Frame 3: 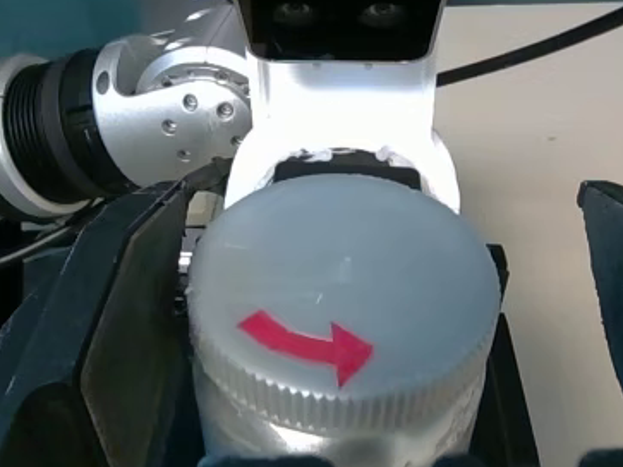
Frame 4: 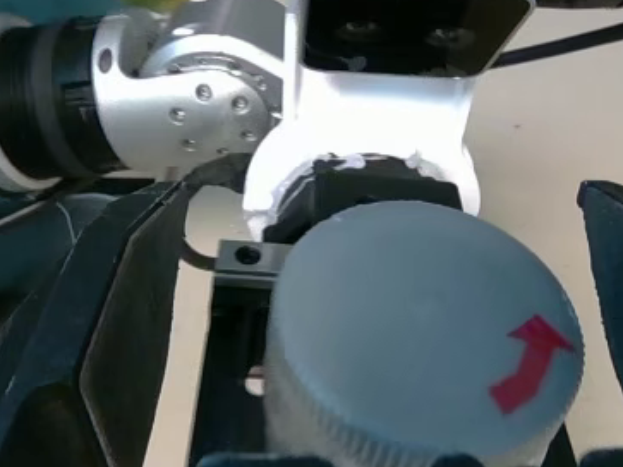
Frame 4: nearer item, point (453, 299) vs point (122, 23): Point (453, 299).
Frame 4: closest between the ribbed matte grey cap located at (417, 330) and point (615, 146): The ribbed matte grey cap located at (417, 330).
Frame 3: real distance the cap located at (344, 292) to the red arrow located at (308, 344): 1 cm.
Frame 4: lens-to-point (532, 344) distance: 10 cm.
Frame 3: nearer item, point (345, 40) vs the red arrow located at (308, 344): The red arrow located at (308, 344).
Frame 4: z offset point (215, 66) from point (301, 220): 4 cm.
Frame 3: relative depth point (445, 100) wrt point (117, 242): 41 cm.
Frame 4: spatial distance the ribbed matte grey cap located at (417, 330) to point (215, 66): 14 cm.
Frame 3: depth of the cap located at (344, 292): 11 cm.
